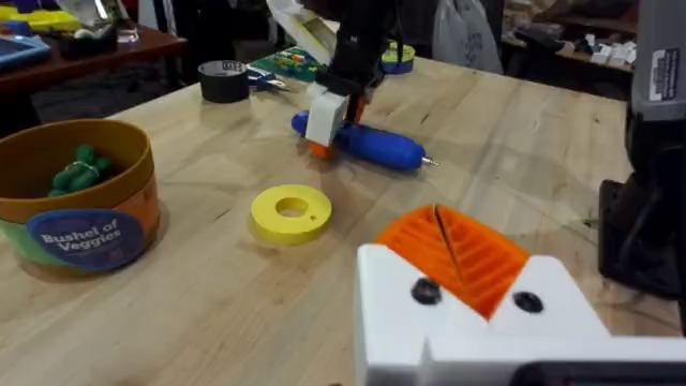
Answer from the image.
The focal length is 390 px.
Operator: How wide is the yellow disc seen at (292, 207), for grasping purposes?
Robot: Maybe 3.3 inches.
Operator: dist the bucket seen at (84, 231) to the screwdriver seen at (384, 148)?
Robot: Somewhere around 13.7 inches.
